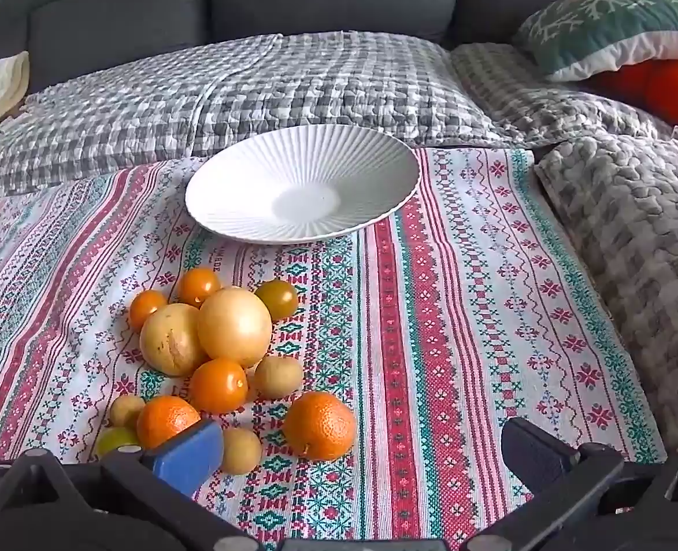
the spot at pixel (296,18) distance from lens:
82.0 centimeters
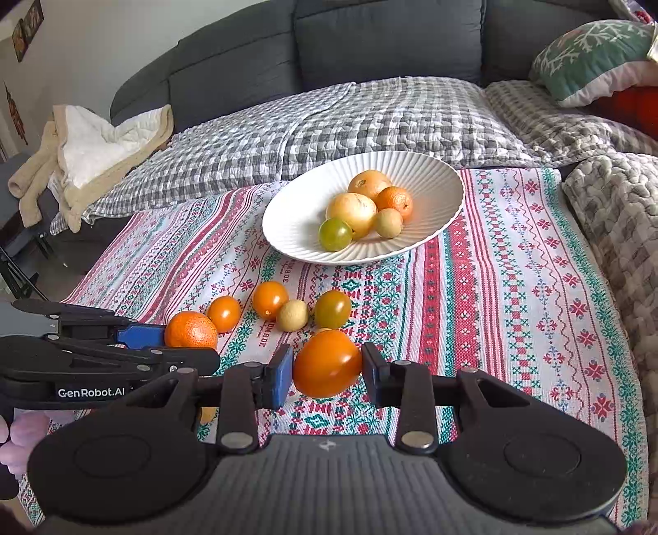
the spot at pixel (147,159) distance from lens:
88.7 centimeters
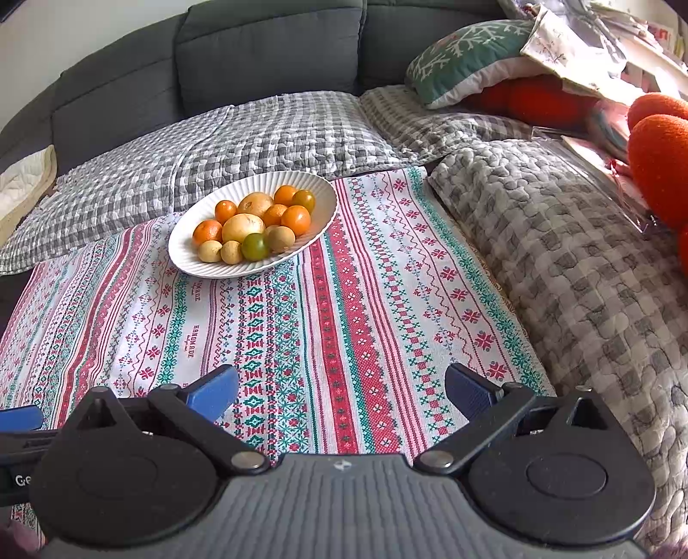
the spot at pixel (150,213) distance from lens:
45.1 centimeters
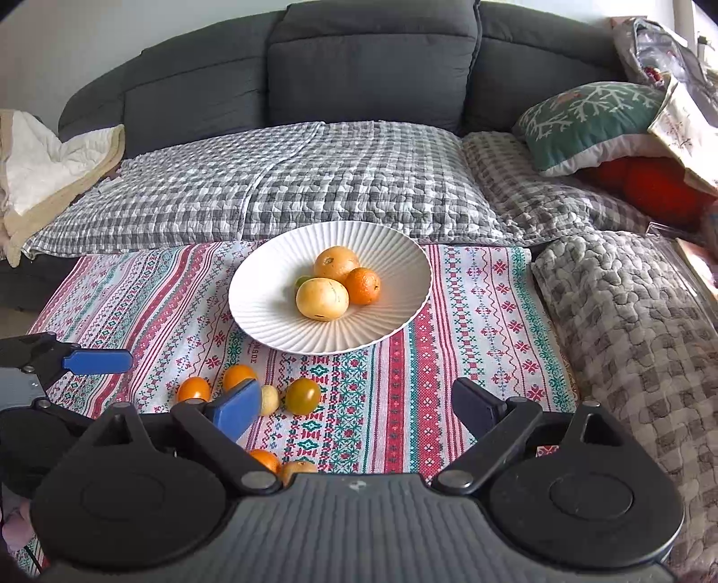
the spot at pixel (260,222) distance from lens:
45.9 centimeters
